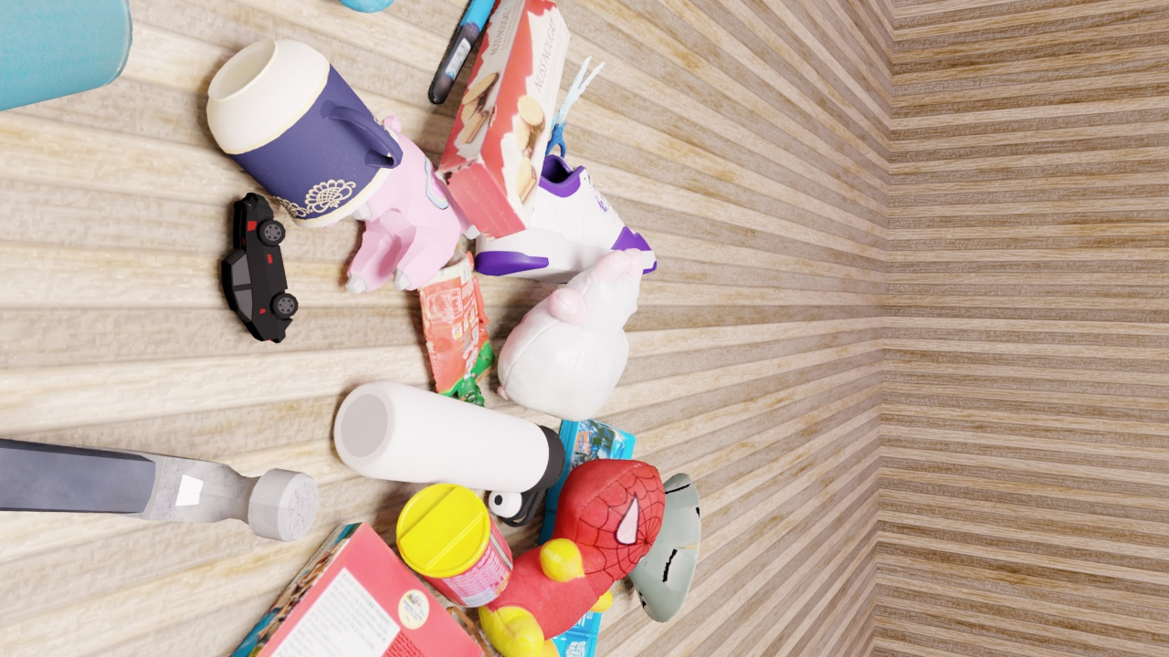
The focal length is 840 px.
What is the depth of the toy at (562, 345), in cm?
74.5
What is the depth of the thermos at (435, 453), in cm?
67.0
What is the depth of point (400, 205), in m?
0.58
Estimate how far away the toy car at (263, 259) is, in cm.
50.9
